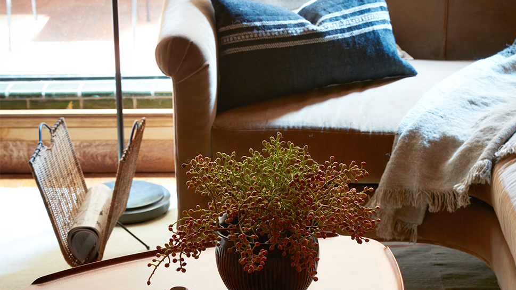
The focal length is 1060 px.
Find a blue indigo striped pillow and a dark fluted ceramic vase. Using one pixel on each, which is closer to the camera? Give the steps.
Blue indigo striped pillow: pixel (303, 42), depth: about 289.8 cm
Dark fluted ceramic vase: pixel (261, 281), depth: about 194.9 cm
Depths: 194.9 < 289.8
Closer: dark fluted ceramic vase
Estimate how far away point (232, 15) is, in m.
2.879
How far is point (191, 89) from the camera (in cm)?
275.2
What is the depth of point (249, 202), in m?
1.894
